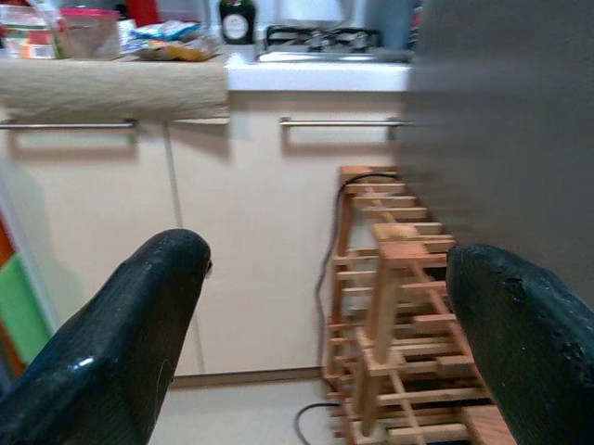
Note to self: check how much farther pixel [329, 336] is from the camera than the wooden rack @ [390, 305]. approximately 13.4 in
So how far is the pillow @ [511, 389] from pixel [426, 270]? not in this picture
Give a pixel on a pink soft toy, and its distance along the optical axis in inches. not found
